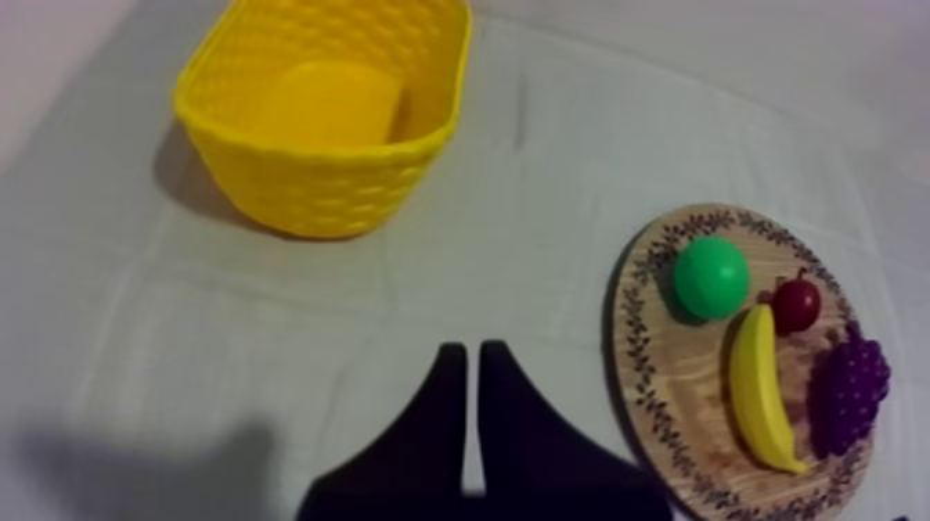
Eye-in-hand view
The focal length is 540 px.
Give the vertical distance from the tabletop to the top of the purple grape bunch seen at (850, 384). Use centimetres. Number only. 6
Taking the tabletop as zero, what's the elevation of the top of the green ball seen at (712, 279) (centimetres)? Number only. 6
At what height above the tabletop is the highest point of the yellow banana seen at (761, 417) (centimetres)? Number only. 4
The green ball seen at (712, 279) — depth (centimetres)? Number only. 39
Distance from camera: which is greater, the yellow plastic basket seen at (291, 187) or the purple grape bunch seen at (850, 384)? purple grape bunch
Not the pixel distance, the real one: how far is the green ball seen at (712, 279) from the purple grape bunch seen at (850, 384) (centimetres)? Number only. 18
